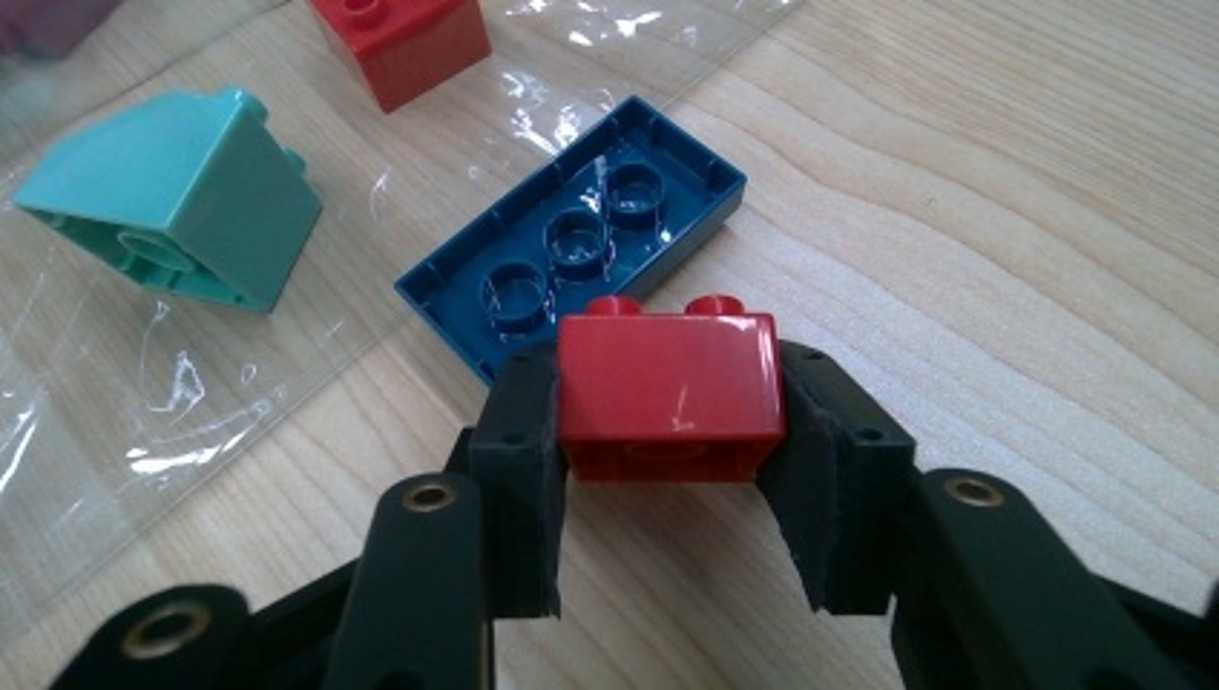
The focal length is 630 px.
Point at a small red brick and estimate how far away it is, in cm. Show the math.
Location: (668, 389)
Edges: (559, 389), (780, 389)
Size in the image = 780 - 559 = 221 px
Real size: about 2.7 cm
Depth = focal length * real size / size in the image = 630 * 2.7 / 221 = 7.7 cm
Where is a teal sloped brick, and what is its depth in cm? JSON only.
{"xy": [182, 196], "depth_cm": 10.5}
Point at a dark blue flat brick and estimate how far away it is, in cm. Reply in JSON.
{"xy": [576, 251], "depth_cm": 12.4}
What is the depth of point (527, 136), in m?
0.146
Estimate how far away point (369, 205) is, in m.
0.141
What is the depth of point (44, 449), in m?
0.122
